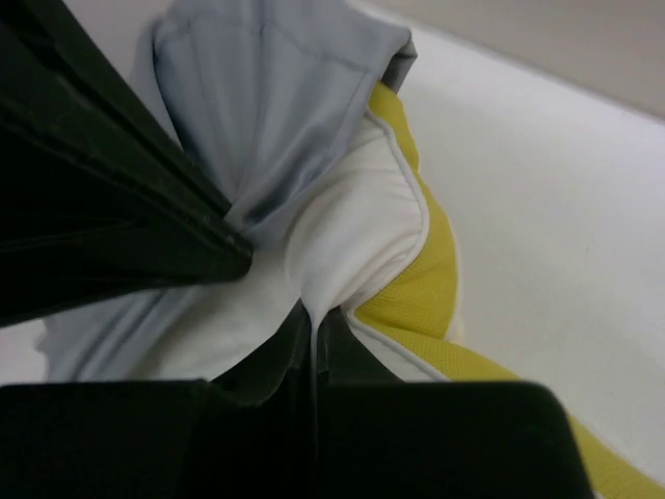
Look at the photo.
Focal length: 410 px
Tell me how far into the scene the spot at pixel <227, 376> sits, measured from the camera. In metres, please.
0.078 m
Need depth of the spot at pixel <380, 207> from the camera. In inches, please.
6.0 in
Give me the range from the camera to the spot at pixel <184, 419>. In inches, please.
1.3 in
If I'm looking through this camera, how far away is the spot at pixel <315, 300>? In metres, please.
0.127 m
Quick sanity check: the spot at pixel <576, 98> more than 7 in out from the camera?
yes
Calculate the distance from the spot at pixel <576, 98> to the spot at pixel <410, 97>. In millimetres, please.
176 mm
